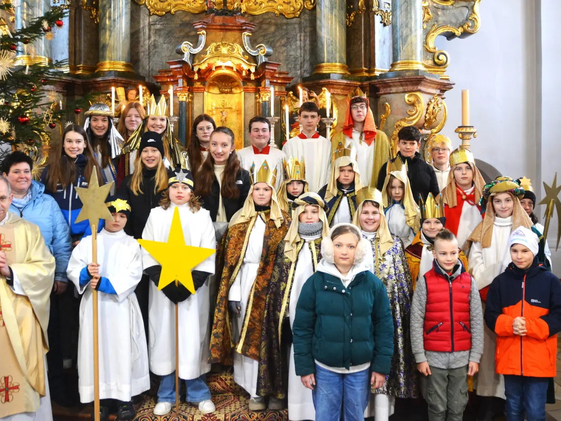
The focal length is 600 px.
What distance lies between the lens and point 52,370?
15.6 ft

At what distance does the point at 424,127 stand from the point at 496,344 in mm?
4051

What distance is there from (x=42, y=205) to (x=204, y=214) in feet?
3.95

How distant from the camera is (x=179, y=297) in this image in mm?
4516

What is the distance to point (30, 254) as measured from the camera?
423 centimetres

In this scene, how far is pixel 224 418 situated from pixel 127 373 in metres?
0.79

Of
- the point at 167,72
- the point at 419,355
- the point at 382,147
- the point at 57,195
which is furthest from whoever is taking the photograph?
the point at 167,72

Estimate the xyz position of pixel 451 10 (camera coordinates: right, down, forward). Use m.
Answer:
(2.49, -2.90, 8.65)

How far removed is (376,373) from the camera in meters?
3.79

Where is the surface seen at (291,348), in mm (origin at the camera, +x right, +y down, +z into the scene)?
(86, 1027, 4487)

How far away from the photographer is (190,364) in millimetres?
4602

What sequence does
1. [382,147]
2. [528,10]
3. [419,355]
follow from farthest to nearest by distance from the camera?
1. [528,10]
2. [382,147]
3. [419,355]

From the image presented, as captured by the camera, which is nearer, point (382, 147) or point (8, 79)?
point (8, 79)

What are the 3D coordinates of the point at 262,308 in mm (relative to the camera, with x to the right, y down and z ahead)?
(-132, 741, 4601)

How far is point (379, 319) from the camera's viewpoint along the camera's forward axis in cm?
381

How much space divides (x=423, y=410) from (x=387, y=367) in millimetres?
1166

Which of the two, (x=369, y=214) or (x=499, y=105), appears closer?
(x=369, y=214)

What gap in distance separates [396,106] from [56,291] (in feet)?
15.9

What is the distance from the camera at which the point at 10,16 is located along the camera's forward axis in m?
7.88

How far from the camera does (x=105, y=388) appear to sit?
4484 mm

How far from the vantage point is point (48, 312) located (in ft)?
14.2

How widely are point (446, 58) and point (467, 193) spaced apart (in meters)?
3.97

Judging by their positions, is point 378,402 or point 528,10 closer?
point 378,402
